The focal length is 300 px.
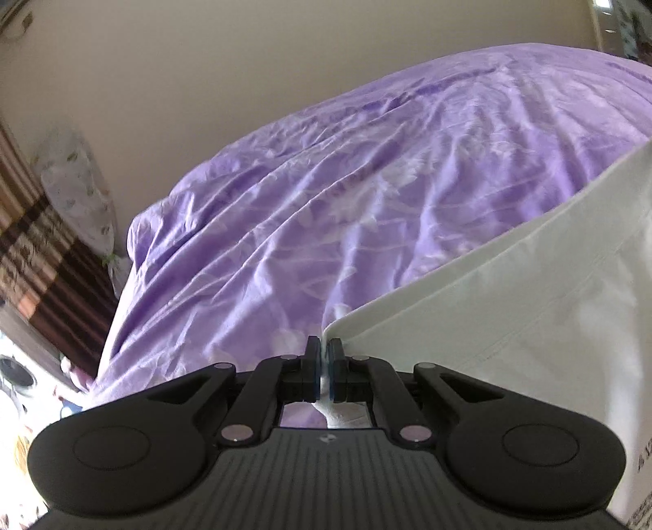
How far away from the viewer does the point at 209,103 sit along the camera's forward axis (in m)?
1.296

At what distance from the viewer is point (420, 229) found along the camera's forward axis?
0.960 feet

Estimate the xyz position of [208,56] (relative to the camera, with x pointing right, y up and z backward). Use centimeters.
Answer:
(-58.9, 106.8, -114.6)

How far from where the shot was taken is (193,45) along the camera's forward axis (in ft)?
3.564

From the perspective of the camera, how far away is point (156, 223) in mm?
519

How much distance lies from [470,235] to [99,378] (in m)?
0.446

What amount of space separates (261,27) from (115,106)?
857 millimetres

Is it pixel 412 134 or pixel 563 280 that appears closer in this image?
pixel 563 280

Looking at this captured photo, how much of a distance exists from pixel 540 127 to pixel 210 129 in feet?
4.890

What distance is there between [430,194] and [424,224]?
5.6 cm

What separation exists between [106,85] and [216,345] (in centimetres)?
166.2

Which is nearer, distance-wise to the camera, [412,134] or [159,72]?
[412,134]

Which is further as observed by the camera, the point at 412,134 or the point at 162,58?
the point at 162,58

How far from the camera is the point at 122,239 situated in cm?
147.8

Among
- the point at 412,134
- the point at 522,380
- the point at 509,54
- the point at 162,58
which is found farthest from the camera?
the point at 162,58

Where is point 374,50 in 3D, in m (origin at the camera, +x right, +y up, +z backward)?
(0.254, 1.183, -1.294)

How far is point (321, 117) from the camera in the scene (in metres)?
0.677

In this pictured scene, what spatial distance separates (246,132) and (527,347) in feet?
5.227

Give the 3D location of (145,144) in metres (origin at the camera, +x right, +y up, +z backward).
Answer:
(-0.967, 0.681, -1.307)

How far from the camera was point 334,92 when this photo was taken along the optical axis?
4.612 feet

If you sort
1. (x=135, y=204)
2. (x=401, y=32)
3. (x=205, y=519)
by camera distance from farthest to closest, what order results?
1. (x=135, y=204)
2. (x=401, y=32)
3. (x=205, y=519)

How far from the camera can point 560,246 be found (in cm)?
16.9

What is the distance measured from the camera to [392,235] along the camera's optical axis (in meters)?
0.304
